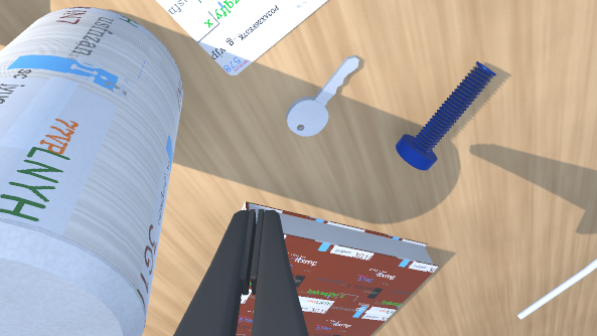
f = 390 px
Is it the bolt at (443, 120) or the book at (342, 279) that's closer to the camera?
The bolt.

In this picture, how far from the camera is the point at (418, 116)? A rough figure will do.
213 millimeters.

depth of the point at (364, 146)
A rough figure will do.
220 millimeters.

